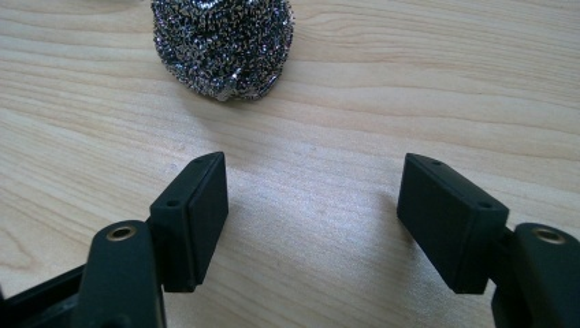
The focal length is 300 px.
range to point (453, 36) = 0.157 m
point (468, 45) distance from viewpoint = 0.154 m
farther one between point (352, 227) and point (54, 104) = point (54, 104)
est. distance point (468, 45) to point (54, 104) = 0.202 m
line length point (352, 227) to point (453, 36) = 0.122 m
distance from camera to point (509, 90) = 0.139 m
